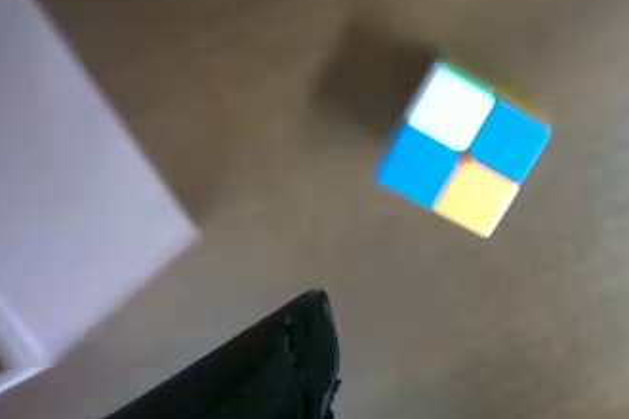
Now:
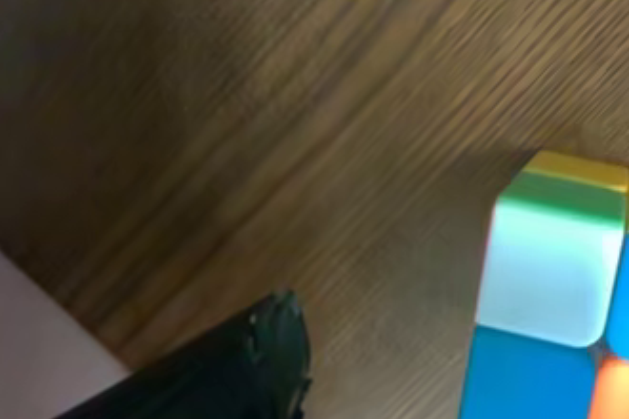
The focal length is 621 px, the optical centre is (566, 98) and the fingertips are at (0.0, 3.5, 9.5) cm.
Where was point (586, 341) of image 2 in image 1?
[459, 149]
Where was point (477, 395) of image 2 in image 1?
[396, 159]
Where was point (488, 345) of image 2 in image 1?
[410, 137]
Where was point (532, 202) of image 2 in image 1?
[456, 73]
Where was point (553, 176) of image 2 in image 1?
[459, 69]
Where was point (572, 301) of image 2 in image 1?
[460, 128]
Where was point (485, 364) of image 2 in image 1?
[405, 145]
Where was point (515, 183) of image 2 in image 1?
[442, 62]
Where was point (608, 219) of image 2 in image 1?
[488, 93]
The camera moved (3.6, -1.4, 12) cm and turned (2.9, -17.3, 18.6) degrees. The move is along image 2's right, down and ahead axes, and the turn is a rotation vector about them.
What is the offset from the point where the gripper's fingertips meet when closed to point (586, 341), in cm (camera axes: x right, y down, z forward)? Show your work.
Match in image 1: (459, 149)
Lens distortion: small
Corrected for the turn = (459, 149) rotated by (-2.9, 17.3, -18.6) degrees = (672, 182)
Disparity in y = 182 - 341 = -159 px
Pixels from centre = 182 - 98 = 84 px
Depth = (focal length * move down - pixels from centre * move ahead) / disparity = (621 * (-1.4) - 84 * 12) / (-159) = (-869.4 - 1008) / (-159) = -1877.4 / (-159) = 11.8 cm
Right of the camera = (x - centre x) * depth / focal length = (586 - 566) * 11.8 / 621 = 0.4 cm
Down from the camera = (y - centre y) * depth / focal length = (341 - 98) * 11.8 / 621 = 4.6 cm
From the fingertips = (right, down, depth) - fingertips = (0.4, 4.6, 11.8) - (0.0, 3.5, 9.5) = (0.4, 1.1, 2.3) cm
Between the fingers? no
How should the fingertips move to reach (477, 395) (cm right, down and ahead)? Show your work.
Match in image 1: (396, 159)
Lens distortion: small
Corrected for the turn = (396, 159) rotated by (-2.9, 17.3, -18.6) degrees = (616, 208)
Disparity in y = 208 - 395 = -187 px
Pixels from centre = 208 - 98 = 110 px
Depth = (focal length * move down - pixels from centre * move ahead) / disparity = (621 * (-1.4) - 110 * 12) / (-187) = (-869.4 - 1320) / (-187) = -2189.4 / (-187) = 11.7 cm
Right of the camera = (x - centre x) * depth / focal length = (477 - 566) * 11.7 / 621 = -1.7 cm
Down from the camera = (y - centre y) * depth / focal length = (395 - 98) * 11.7 / 621 = 5.6 cm
From the fingertips = (right, down, depth) - fingertips = (-1.7, 5.6, 11.7) - (0.0, 3.5, 9.5) = (-1.7, 2.1, 2.2) cm
Between the fingers? no
